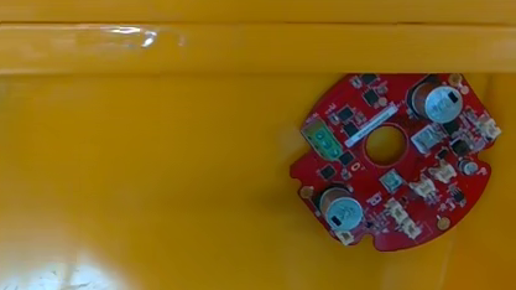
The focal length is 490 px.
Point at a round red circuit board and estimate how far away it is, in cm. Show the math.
Position in the image: (395, 161)
Edges: (293, 164), (483, 161)
Size in the image = √((483 - 293)² + (164 - 161)²) = 190 px
Real size ≈ 9.0 cm
Distance from the camera = focal length · real size / size in the image = 490 · 9.0 / 190 = 23.2 cm
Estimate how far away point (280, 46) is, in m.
0.144
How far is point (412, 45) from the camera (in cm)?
14.7
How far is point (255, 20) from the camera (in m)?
0.141
